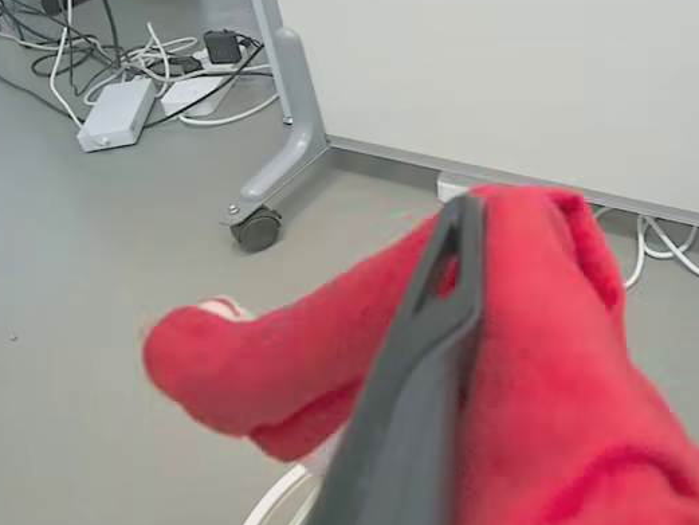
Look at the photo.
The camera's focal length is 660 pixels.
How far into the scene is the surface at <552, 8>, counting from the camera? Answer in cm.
~64.2 centimeters
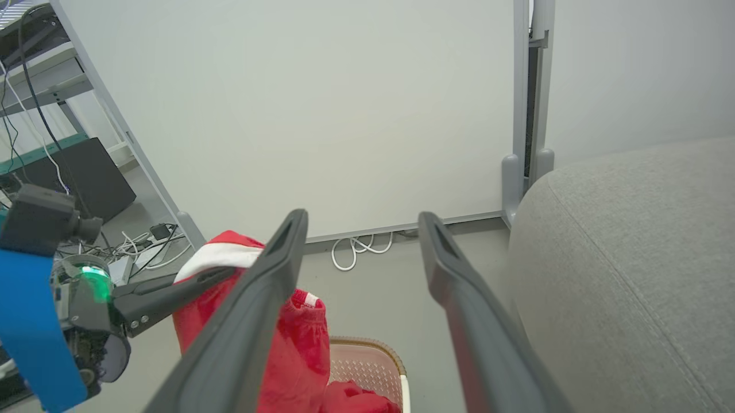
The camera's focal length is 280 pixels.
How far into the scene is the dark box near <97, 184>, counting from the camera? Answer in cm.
~169.6 centimeters
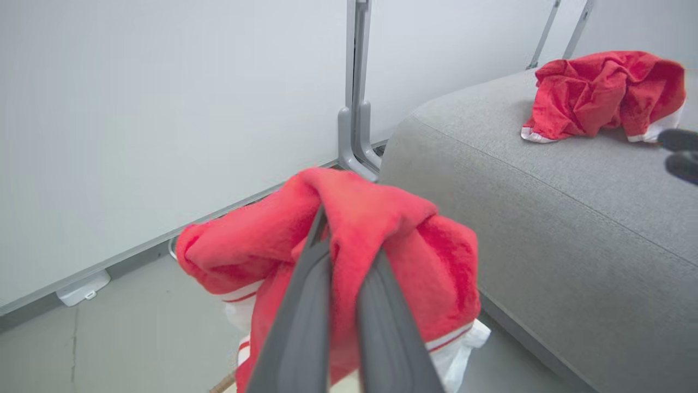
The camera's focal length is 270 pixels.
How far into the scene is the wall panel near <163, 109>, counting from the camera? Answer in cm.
~47.9 centimeters
